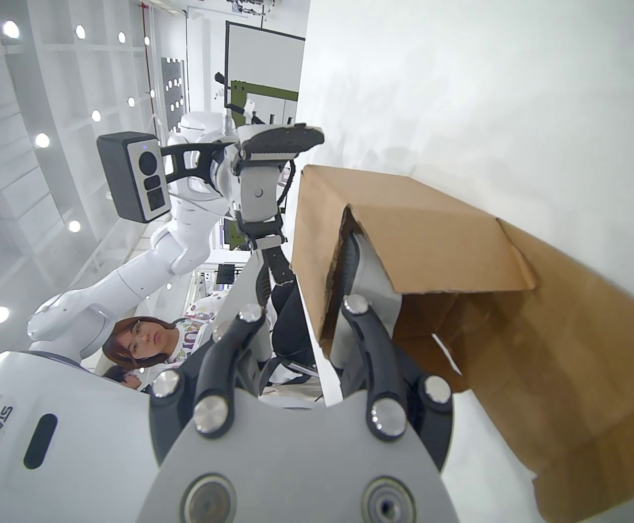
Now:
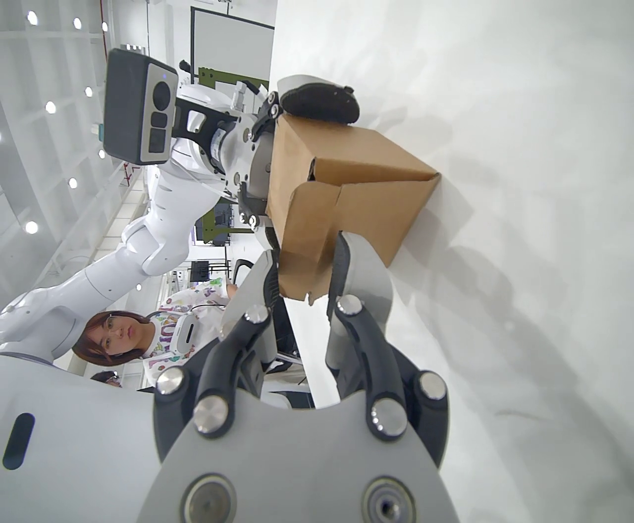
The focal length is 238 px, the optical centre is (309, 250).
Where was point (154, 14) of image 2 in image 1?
[192, 28]
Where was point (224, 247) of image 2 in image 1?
[249, 252]
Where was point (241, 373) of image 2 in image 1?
on the gripper
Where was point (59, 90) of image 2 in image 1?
[104, 100]
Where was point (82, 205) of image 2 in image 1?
hidden
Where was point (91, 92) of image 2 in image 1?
[134, 102]
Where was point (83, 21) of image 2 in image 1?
[127, 35]
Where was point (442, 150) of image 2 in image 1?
[490, 177]
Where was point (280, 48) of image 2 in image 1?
[310, 61]
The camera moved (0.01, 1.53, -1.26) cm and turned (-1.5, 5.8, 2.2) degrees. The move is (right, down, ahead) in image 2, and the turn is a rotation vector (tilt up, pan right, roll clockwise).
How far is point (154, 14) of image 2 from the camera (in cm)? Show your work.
Same point in image 1: (192, 28)
Lens distortion: too large to triangulate
Depth by eye ≈ 438.2 cm
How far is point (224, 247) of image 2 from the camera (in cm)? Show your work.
Same point in image 1: (249, 252)
Lens distortion: small
Without the rotation = (249, 252) rotated by (1.5, -5.8, -2.2) degrees = (223, 249)
Disparity in y = 249 − 247 = 2 px, too small to triangulate
Depth by eye ≈ 582.0 cm
